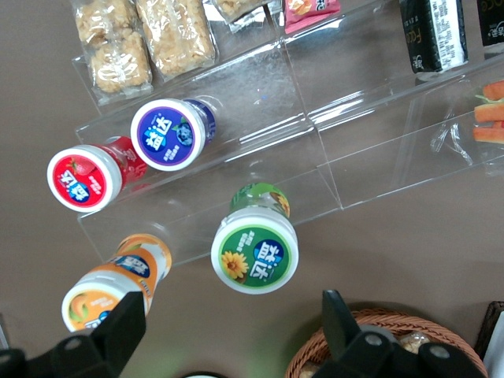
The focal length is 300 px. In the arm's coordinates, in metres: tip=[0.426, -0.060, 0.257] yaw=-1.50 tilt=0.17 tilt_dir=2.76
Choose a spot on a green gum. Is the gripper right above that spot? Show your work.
Green gum: pixel (256, 245)
Where the gripper would land: (244, 259)
Offset right in the picture ≈ 0.008 m
Offset up in the picture ≈ 0.009 m
Picture right, in the arm's axes = (cos(yaw), sin(yaw)) = (cos(-1.50), sin(-1.50)) = (0.071, -0.997)
Picture up, in the arm's axes = (-sin(yaw), cos(yaw)) = (0.997, 0.071)
Move = offset right × picture right + offset up × picture up = 0.008 × (0.071, -0.997) + 0.009 × (0.997, 0.071) = (0.010, -0.007) m
Goal = tip + move = (0.426, -0.060) + (0.010, -0.007) = (0.436, -0.067) m
Length of the move = √(0.010² + (-0.007)²) = 0.012 m
Lined up (within 0.02 m)? 0.012 < 0.02, so yes
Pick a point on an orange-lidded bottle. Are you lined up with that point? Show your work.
Orange-lidded bottle: pixel (110, 292)
Where the gripper would land: (244, 259)
Offset right in the picture ≈ -0.090 m
Offset up in the picture ≈ -0.027 m
Picture right, in the arm's axes = (cos(yaw), sin(yaw)) = (cos(-1.50), sin(-1.50)) = (0.071, -0.997)
Picture up, in the arm's axes = (-sin(yaw), cos(yaw)) = (0.997, 0.071)
Move = offset right × picture right + offset up × picture up = -0.090 × (0.071, -0.997) + (-0.027) × (0.997, 0.071) = (-0.033, 0.088) m
Goal = tip + move = (0.426, -0.060) + (-0.033, 0.088) = (0.393, 0.028) m
Length of the move = √((-0.033)² + 0.088²) = 0.094 m
Lined up (within 0.02 m)? 0.094 ≥ 0.02, so no
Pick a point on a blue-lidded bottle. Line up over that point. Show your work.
Blue-lidded bottle: pixel (170, 132)
Where the gripper would land: (244, 259)
Offset right in the picture ≈ -0.061 m
Offset up in the picture ≈ 0.073 m
Picture right, in the arm's axes = (cos(yaw), sin(yaw)) = (cos(-1.50), sin(-1.50)) = (0.071, -0.997)
Picture up, in the arm's axes = (-sin(yaw), cos(yaw)) = (0.997, 0.071)
Move = offset right × picture right + offset up × picture up = -0.061 × (0.071, -0.997) + 0.073 × (0.997, 0.071) = (0.068, 0.066) m
Goal = tip + move = (0.426, -0.060) + (0.068, 0.066) = (0.494, 0.006) m
Length of the move = √(0.068² + 0.066²) = 0.095 m
Already lined up (within 0.02 m)? 0.095 ≥ 0.02, so no
